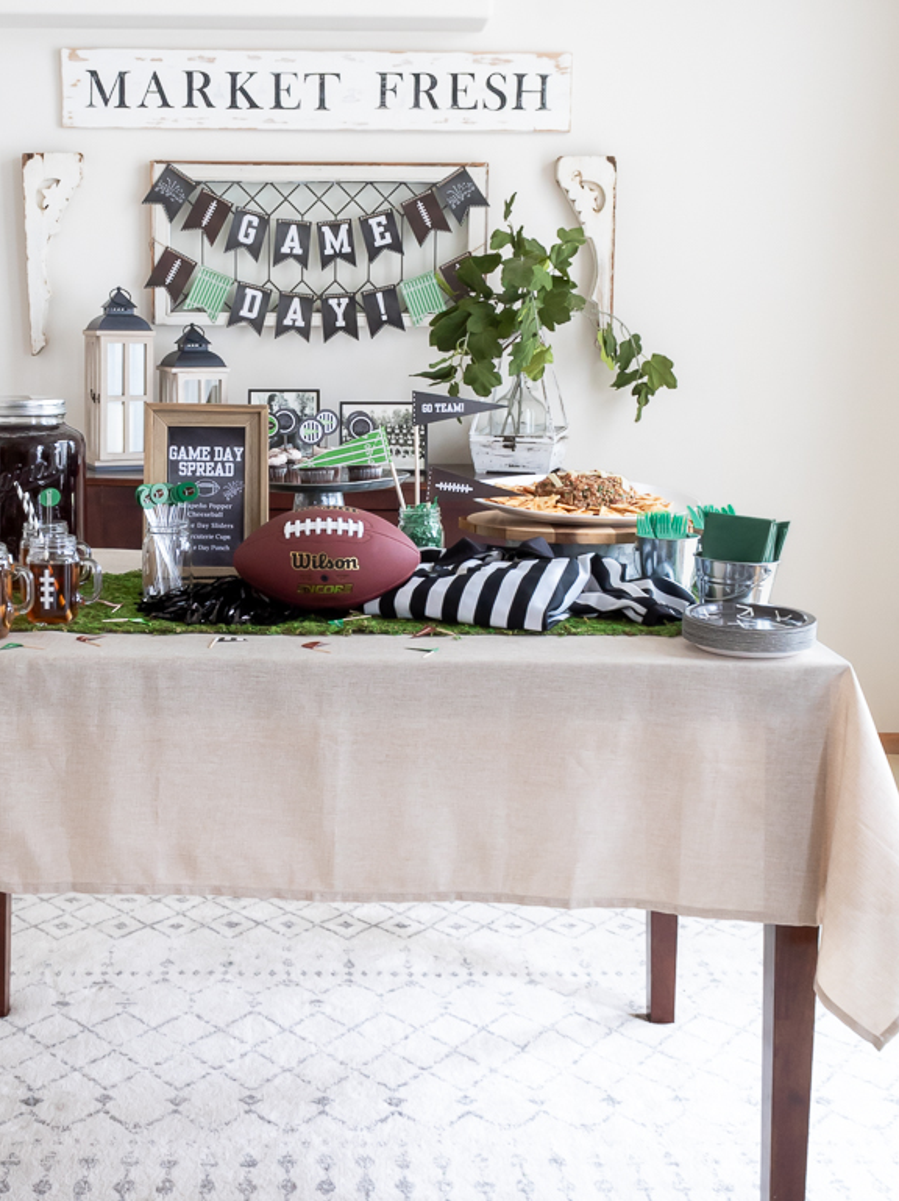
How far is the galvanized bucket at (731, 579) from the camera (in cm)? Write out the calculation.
Edge pixels: (694, 578), (773, 584)
Real size ≈ 10.6 cm
Size in the image = √((773 − 694)² + (584 − 578)²) = 79 px
Focal length ≈ 1110 px
Distance from the camera = focal length × real size ÷ size in the image = 1110 × 10.6 ÷ 79 = 148.9 cm
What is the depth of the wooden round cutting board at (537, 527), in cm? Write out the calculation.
Edge pixels: (461, 524), (635, 529)
Real size ≈ 30.0 cm
Size in the image = √((635 − 461)² + (529 − 524)²) = 174 px
Distance from the camera = focal length × real size ÷ size in the image = 1110 × 30.0 ÷ 174 = 191.4 cm
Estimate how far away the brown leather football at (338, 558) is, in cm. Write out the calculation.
Edge pixels: (232, 558), (420, 558)
Real size ≈ 25.9 cm
Size in the image = 420 − 232 = 188 px
Distance from the camera = focal length × real size ÷ size in the image = 1110 × 25.9 ÷ 188 = 152.9 cm
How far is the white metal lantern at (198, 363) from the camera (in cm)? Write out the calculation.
Edge pixels: (193, 324), (193, 403)
Real size ≈ 23.9 cm
Size in the image = 403 − 324 = 79 px
Distance from the camera = focal length × real size ÷ size in the image = 1110 × 23.9 ÷ 79 = 335.8 cm
